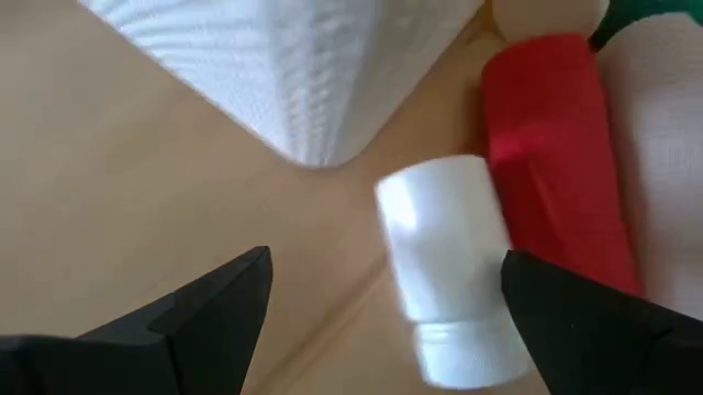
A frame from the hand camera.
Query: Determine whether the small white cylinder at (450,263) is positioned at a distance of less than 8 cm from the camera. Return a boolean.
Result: false
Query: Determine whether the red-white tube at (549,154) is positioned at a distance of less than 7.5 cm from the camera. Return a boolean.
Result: false
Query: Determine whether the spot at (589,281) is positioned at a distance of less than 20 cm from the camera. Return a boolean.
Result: true
